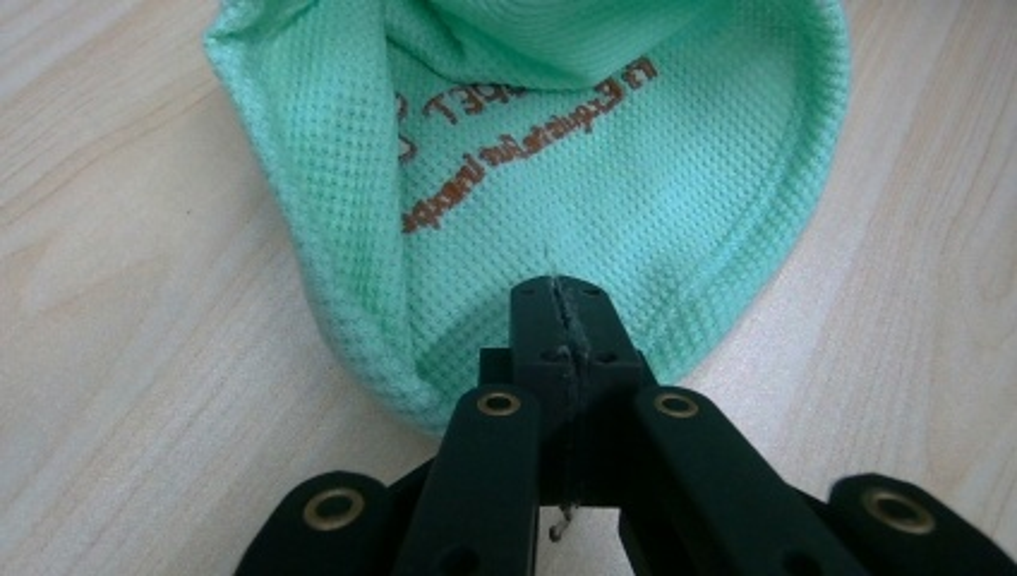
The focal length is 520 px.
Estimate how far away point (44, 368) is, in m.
0.100
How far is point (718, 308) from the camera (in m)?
0.098
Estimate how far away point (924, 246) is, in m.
0.134
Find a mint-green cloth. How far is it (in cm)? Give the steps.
Location: (502, 140)
Endpoints: (286, 216), (807, 216)
Apparent size = 807 − 286 = 521 px
Real size ≈ 10.5 cm
Depth = focal length × real size ÷ apparent size = 520 × 10.5 ÷ 521 = 10.5 cm
